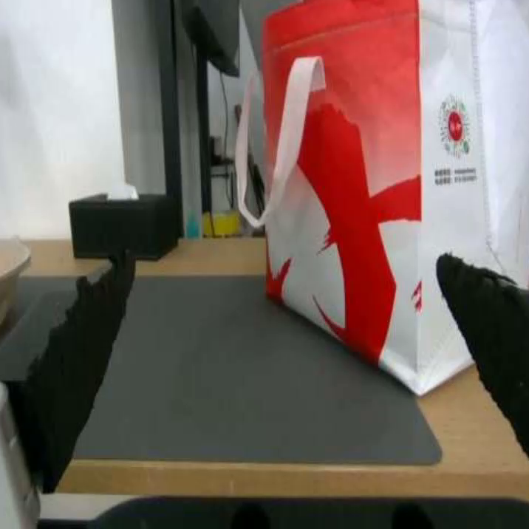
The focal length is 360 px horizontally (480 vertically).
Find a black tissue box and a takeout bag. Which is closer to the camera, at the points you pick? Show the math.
Black tissue box: pixel (142, 227), depth ~ 74.3 cm
Takeout bag: pixel (388, 114), depth ~ 32.7 cm
Compare the depths: 32.7 < 74.3
Closer: takeout bag
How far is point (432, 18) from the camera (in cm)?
31.9
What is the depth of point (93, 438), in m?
0.323
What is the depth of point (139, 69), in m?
0.989
